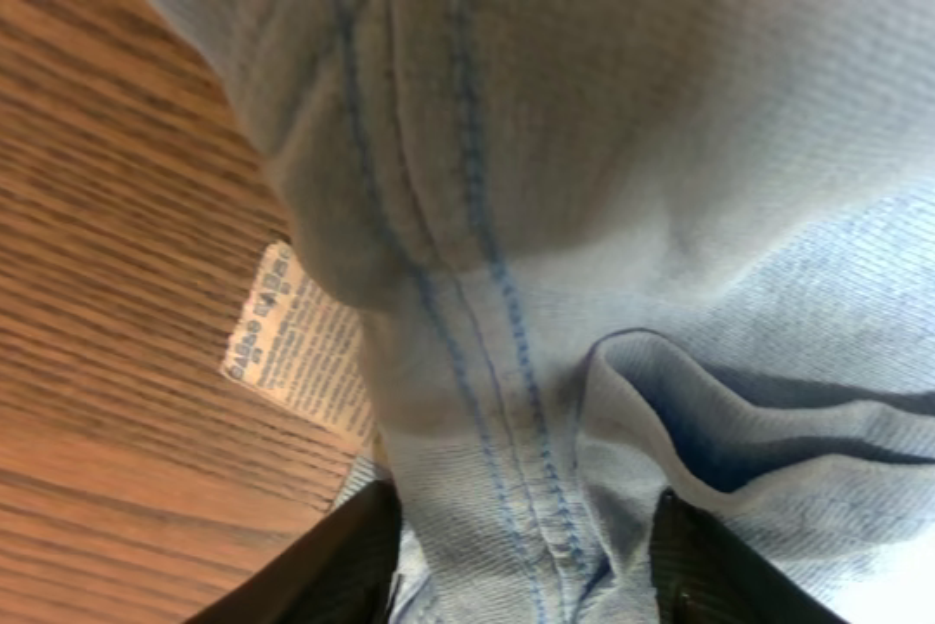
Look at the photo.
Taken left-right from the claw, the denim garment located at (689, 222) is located 18 millimeters to the right.
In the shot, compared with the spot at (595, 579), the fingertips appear higher.
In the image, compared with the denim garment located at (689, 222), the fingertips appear lower.
